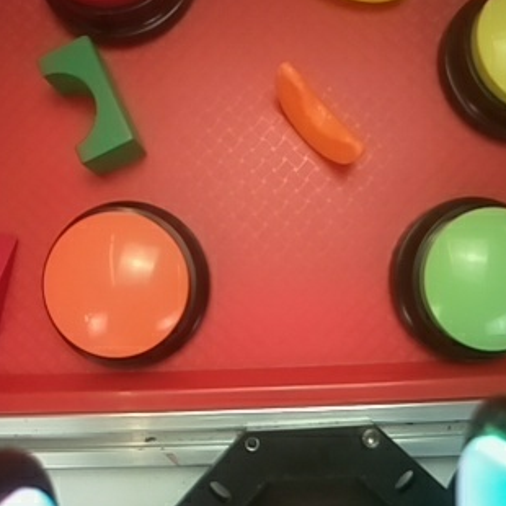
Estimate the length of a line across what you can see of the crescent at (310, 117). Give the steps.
Real size ≈ 6.2 cm
Endpoints: (276, 79), (353, 164)
Apparent size = √((353 - 276)² + (164 - 79)²) = 115 px
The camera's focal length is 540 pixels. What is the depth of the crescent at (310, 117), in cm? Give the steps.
Depth = focal length × real size / apparent size = 540 × 6.2 / 115 = 29.1 cm
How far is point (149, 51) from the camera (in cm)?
30.0
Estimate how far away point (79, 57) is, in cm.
27.6
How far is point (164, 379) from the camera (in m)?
0.287
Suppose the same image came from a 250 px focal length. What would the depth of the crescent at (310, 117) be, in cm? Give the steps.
Depth = focal length × real size / apparent size = 250 × 6.2 / 115 = 13.5 cm
